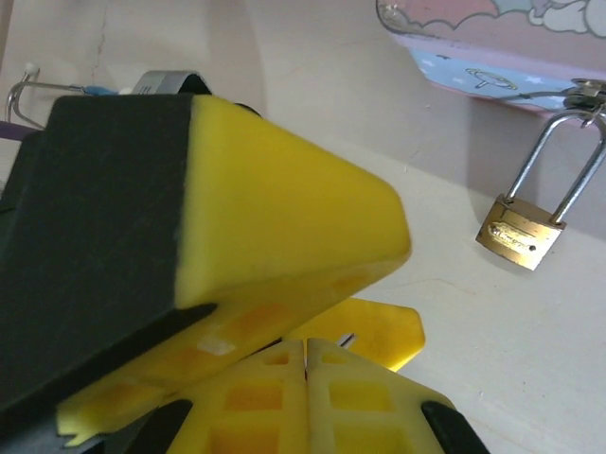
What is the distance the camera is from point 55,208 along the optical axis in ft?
0.176

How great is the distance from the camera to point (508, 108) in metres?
0.187

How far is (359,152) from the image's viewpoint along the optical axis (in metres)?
0.228

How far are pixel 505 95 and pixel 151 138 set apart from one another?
0.561ft

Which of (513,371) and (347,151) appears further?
(347,151)

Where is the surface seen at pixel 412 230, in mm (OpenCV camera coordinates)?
(63, 2, 212)

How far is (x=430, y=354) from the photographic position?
207 mm

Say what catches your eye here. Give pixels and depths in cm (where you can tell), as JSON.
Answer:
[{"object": "brass padlock", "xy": [519, 236], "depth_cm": 17.0}, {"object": "key", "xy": [347, 339]}]

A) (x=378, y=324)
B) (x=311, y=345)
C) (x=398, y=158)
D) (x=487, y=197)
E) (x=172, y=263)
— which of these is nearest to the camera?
(x=172, y=263)

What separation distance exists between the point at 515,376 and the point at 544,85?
5.46 inches

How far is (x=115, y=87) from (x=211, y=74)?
0.126 metres

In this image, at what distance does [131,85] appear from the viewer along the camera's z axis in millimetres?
340

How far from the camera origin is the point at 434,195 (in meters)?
0.206

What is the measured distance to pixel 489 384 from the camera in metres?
0.193

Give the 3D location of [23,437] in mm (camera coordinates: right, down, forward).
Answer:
(-38, 29, 50)

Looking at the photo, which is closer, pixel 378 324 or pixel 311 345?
pixel 311 345

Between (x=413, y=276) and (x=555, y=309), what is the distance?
0.069 meters

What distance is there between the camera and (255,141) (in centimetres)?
5.7
